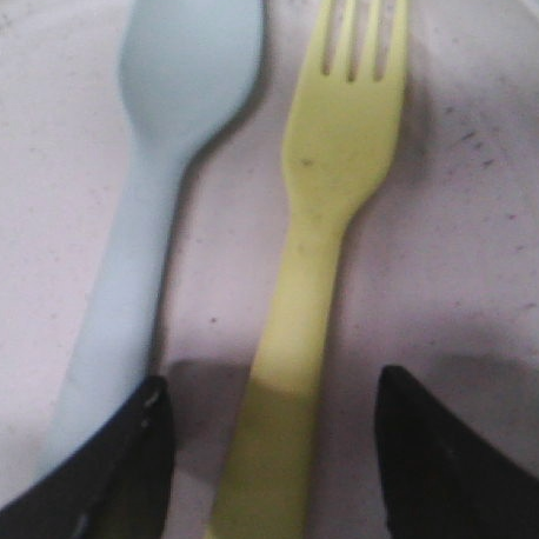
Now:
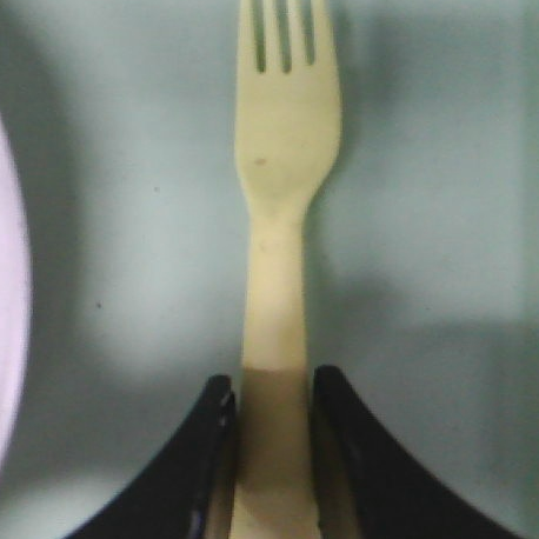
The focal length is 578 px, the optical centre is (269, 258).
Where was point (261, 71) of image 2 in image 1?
moved
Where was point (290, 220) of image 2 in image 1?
moved
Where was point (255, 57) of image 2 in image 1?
moved
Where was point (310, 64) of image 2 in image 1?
moved
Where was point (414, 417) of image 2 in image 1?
out of view
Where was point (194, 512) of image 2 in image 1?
on the gripper
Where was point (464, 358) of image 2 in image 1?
out of view
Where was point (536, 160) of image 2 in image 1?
out of view
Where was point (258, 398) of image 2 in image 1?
moved
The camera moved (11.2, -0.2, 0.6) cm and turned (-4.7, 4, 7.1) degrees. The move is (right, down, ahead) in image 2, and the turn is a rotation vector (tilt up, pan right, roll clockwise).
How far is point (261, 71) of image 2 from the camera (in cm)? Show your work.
Same point in image 1: it moved, so can't triangulate
Depth by eye: about 13.1 cm
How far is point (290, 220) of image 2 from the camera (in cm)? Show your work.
Same point in image 1: it moved, so can't triangulate
Depth by eye: about 12.3 cm
